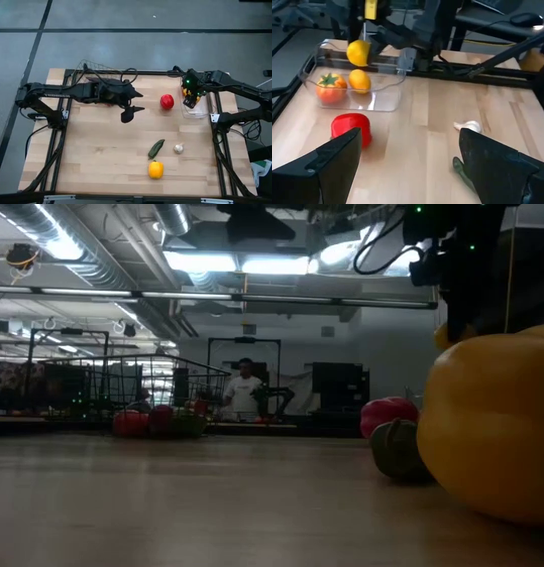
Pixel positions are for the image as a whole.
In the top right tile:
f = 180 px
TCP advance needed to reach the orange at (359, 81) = 39 cm
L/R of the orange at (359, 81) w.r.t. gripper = Left
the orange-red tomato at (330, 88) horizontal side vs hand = Left
